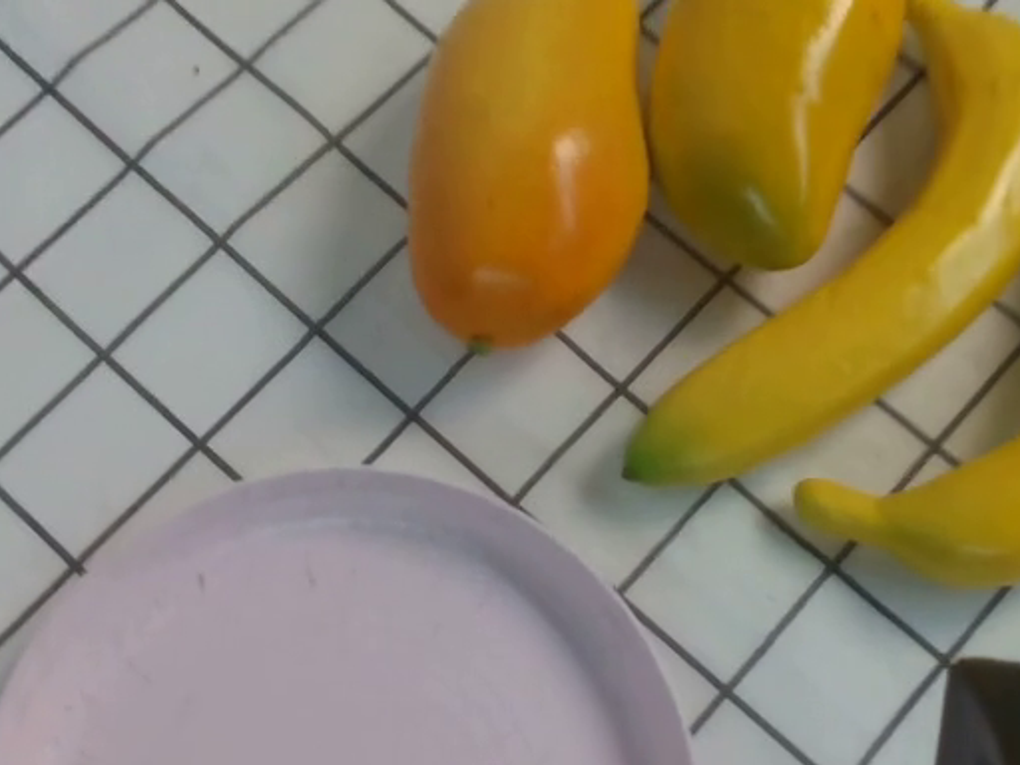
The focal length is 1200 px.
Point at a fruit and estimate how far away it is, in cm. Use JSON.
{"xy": [528, 154], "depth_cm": 29.6}
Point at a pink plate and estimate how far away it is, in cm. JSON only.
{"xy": [347, 718], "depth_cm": 32.0}
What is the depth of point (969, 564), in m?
0.304
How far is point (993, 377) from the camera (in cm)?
33.6
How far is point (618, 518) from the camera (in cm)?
33.0
